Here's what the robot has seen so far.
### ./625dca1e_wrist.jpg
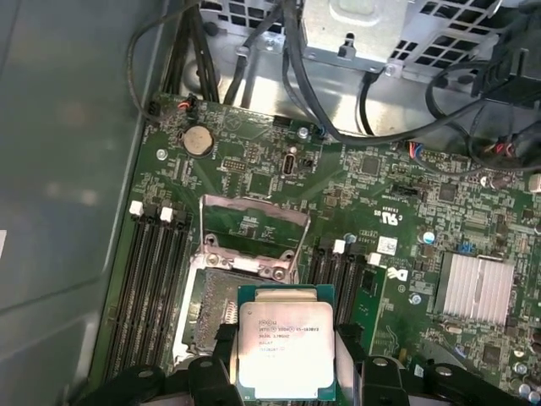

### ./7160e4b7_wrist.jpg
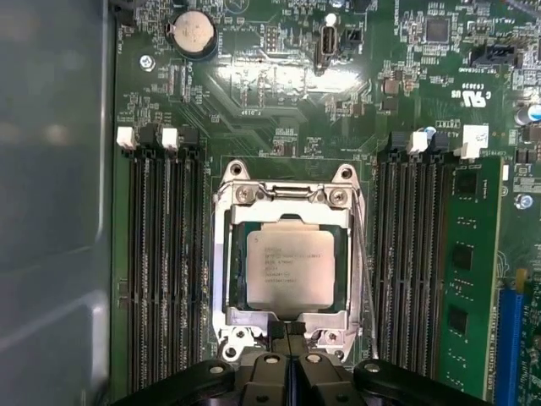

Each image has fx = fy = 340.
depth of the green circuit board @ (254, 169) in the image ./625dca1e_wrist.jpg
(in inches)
Maybe 9.3 inches.
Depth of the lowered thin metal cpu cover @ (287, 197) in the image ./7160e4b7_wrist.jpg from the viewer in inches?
Maybe 6.5 inches.
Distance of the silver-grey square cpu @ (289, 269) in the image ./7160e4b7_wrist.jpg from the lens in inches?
Somewhere near 6.5 inches.
